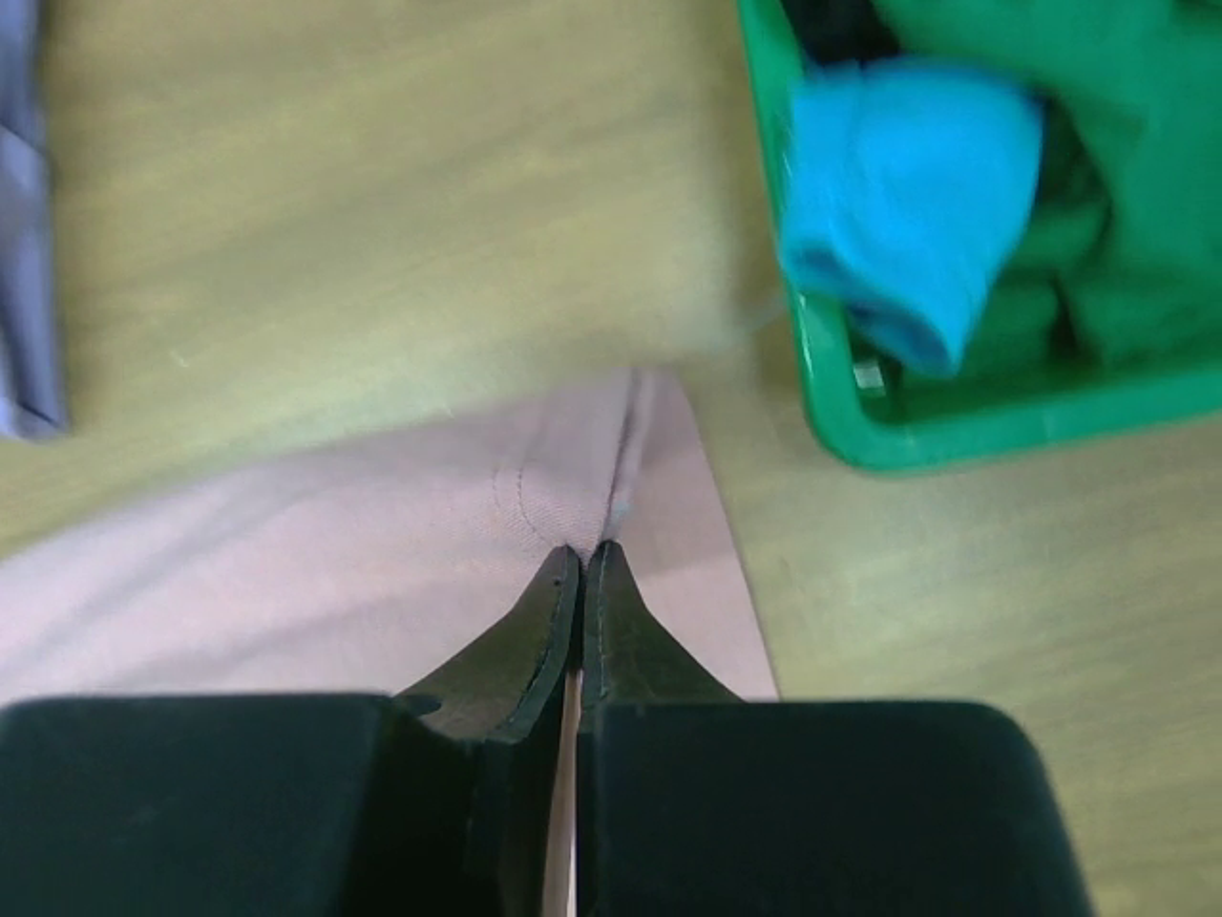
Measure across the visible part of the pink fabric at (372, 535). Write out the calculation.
True size ~ 23.2 cm
Edges: (53, 538), (729, 533)
Size in pixels = sqrt((729 - 53)**2 + (538 - 533)**2) = 676 px
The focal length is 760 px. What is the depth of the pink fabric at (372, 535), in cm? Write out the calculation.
Distance = focal length * true size / size in pixels = 760 * 23.2 / 676 = 26.1 cm
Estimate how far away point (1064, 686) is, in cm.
23.9
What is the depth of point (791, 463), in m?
0.237
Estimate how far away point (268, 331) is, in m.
0.245
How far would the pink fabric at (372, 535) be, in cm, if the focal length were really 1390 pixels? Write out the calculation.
Distance = focal length * true size / size in pixels = 1390 * 23.2 / 676 = 47.7 cm
